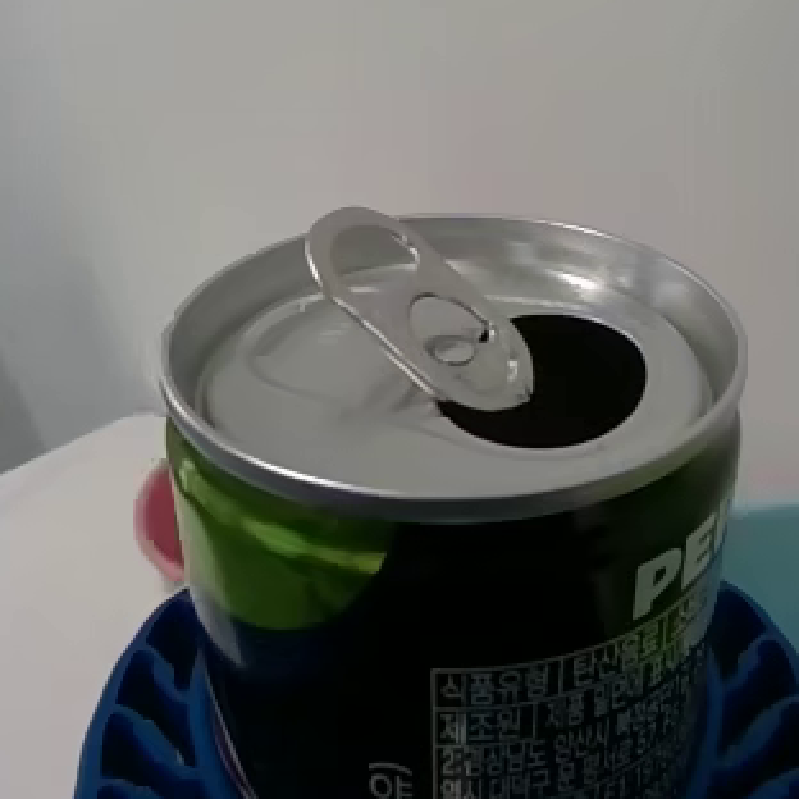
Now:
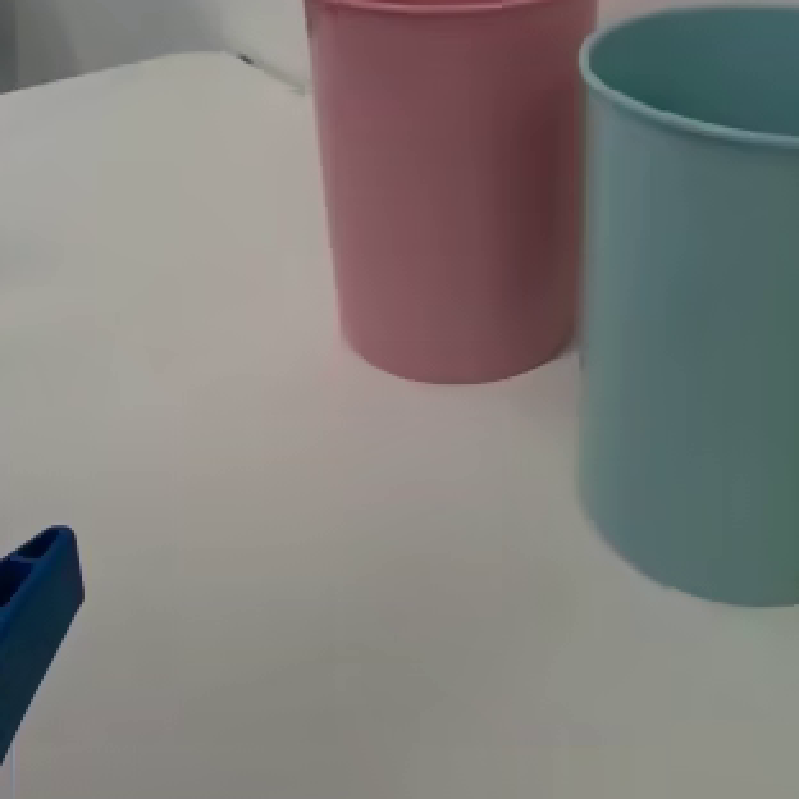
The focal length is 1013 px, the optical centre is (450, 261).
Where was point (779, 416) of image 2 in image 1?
out of view
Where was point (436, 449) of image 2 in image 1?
out of view
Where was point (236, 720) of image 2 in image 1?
out of view
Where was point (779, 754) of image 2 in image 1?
out of view
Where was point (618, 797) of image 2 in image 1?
out of view
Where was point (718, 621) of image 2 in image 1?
out of view
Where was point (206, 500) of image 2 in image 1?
out of view
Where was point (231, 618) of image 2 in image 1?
out of view
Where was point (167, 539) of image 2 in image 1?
out of view
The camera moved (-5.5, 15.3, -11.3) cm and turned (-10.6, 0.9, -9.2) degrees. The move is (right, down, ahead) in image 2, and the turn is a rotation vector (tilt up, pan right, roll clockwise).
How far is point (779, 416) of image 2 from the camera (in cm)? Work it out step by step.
In image 1: out of view, so can't triangulate
Estimated depth: about 38.5 cm
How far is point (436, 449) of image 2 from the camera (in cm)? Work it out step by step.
In image 1: out of view, so can't triangulate
Estimated depth: about 53.3 cm
